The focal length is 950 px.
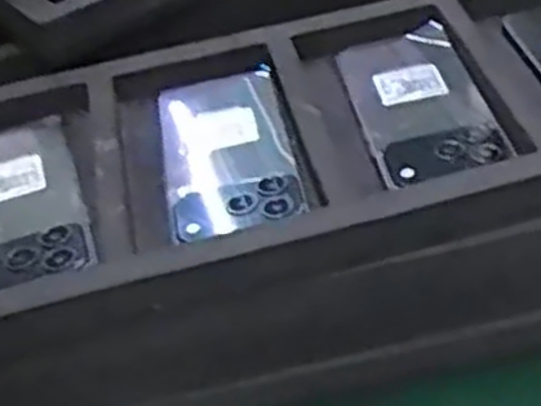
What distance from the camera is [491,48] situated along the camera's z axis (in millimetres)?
605

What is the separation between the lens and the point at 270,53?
25.29 inches

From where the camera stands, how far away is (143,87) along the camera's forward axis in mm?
654

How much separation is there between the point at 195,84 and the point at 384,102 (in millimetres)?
136

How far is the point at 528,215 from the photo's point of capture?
0.482m

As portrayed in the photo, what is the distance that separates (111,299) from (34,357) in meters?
0.059

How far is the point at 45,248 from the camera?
527 millimetres

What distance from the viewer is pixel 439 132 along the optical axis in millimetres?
536

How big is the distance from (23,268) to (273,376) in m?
0.147

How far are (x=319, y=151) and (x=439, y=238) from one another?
96mm

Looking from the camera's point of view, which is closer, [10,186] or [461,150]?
[461,150]

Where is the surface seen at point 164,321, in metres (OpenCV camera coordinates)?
(-0.054, 0.061, 0.500)

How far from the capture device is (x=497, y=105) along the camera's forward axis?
1.790ft

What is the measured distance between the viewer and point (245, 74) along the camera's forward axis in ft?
2.097

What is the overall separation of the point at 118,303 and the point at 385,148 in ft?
0.560

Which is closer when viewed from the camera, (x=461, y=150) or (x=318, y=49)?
(x=461, y=150)

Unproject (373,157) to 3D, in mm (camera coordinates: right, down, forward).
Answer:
(58, -26, 530)

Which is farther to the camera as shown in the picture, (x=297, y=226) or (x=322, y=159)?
(x=322, y=159)

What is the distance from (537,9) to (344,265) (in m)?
0.268

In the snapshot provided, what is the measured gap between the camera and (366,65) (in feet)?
2.043

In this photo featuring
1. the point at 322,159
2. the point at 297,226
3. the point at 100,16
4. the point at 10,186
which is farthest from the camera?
the point at 100,16

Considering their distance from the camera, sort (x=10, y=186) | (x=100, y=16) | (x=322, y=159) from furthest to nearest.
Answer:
(x=100, y=16), (x=10, y=186), (x=322, y=159)

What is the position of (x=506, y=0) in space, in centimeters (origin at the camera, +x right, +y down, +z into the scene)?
(16.2, -13.9, 64.4)
